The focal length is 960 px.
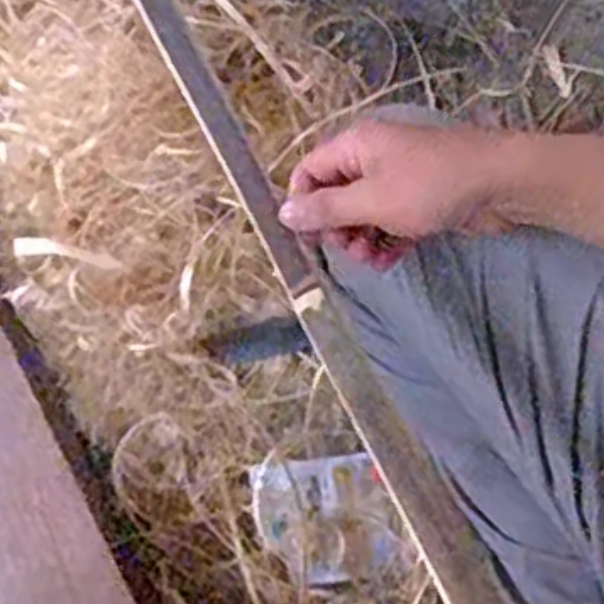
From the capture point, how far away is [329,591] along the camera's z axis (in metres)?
0.694

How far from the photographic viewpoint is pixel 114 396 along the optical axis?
0.732 m

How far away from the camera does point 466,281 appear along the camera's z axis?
0.563 meters

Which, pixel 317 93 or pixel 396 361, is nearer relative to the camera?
pixel 396 361

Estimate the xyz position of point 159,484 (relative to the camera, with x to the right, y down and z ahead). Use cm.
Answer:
(-9.9, 12.8, 71.4)

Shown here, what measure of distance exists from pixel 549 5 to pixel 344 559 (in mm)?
463

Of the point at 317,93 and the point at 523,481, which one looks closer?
the point at 523,481

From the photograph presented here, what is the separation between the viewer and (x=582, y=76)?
2.435 ft

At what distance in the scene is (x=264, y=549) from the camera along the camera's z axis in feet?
2.305

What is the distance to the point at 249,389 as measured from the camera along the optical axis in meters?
0.743

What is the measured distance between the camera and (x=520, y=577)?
0.631 meters

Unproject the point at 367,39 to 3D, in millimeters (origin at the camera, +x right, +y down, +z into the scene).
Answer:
(55, -221, 790)

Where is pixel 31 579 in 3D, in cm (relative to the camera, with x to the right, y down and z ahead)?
(-17.1, 17.6, 66.1)

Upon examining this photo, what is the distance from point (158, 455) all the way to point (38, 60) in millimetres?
307

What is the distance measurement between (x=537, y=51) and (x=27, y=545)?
52.2 cm

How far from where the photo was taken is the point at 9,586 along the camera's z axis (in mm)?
662

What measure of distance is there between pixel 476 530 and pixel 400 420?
0.288ft

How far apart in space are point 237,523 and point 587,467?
0.282 meters

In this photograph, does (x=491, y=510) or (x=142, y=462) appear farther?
(x=142, y=462)

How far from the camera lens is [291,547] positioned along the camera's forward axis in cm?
70.4

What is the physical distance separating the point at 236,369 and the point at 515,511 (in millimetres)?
251
